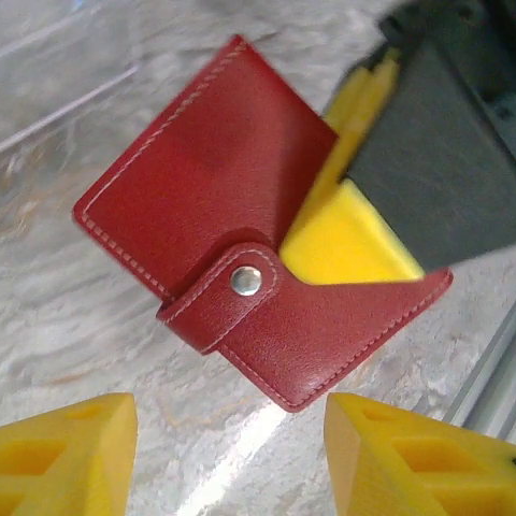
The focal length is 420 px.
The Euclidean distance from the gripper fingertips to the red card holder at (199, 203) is 0.06 m.
